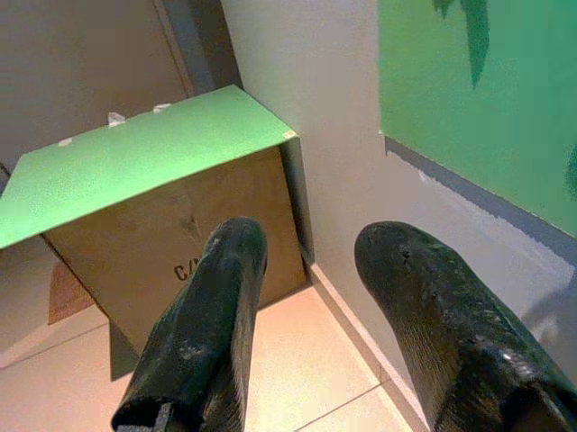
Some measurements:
Depth-wise, of the point at <504, 173> and the point at <389, 413>, the nearer is the point at <504, 173>.
The point at <558, 214> sits 24.3 centimeters from the camera.
The vector from the point at <492, 162> to the point at <504, 173> has a length of 1.3 centimeters.
From the viewpoint of this photo, the point at <373, 270> is 9.2 centimeters away.
In terms of distance to the camera, between the point at <209, 128> and the point at <492, 162> the larger belongs to the point at <209, 128>.
